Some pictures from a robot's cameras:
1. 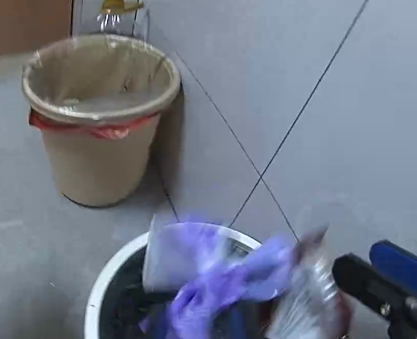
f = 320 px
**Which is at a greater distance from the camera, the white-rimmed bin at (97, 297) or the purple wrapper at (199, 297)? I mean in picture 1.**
The white-rimmed bin.

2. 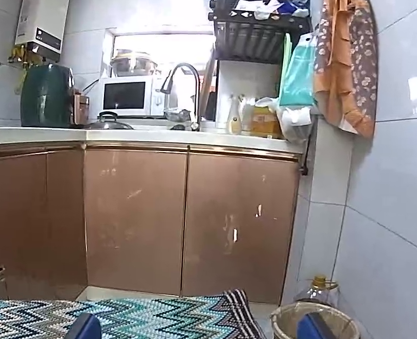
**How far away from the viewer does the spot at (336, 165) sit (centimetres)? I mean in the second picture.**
106.5 cm.

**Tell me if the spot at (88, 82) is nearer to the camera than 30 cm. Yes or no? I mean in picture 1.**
No.

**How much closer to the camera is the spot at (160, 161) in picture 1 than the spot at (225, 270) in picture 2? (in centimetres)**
57.1 cm.

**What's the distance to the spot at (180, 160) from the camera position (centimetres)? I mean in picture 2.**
126.6 cm.

